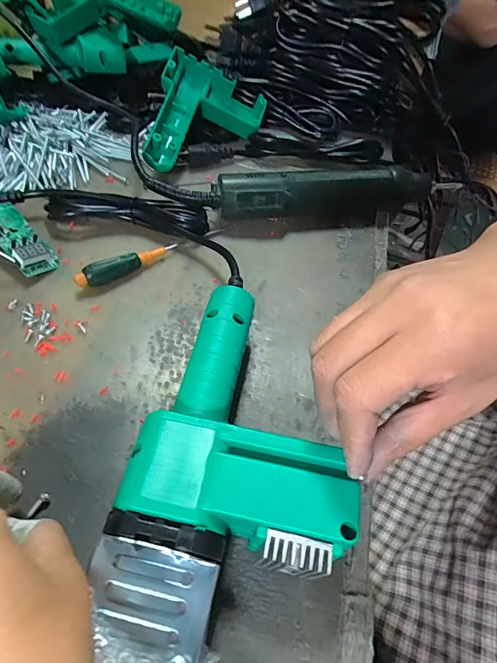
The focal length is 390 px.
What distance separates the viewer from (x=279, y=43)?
0.499 meters

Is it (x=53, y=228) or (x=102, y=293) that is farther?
(x=53, y=228)

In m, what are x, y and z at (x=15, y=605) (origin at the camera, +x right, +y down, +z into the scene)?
(-0.074, 0.087, 0.125)

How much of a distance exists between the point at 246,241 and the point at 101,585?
0.287 m

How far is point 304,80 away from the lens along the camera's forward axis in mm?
492

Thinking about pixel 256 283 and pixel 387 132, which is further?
pixel 387 132

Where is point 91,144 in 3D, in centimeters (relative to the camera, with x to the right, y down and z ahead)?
(-17.6, -21.0, 44.1)

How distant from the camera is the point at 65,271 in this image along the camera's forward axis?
1.100 ft

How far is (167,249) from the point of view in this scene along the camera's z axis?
0.350m

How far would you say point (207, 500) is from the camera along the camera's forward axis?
0.180 meters

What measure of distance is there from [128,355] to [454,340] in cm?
21.5

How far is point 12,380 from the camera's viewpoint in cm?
26.9

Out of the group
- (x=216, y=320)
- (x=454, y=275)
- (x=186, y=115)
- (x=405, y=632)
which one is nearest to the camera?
(x=454, y=275)

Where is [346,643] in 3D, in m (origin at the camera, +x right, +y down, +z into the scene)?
(0.047, 0.152, 0.191)

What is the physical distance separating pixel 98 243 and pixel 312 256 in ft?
0.641

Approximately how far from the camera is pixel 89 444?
24.3cm

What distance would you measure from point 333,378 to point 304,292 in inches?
6.79

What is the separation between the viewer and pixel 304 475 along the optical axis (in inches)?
7.46

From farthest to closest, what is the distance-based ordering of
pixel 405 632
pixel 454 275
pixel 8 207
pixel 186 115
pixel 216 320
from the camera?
pixel 186 115 → pixel 8 207 → pixel 405 632 → pixel 216 320 → pixel 454 275

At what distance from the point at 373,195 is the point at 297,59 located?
0.755 ft

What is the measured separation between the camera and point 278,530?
177 millimetres

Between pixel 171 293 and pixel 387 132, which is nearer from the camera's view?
pixel 171 293

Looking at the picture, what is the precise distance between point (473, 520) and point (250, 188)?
1.059 ft
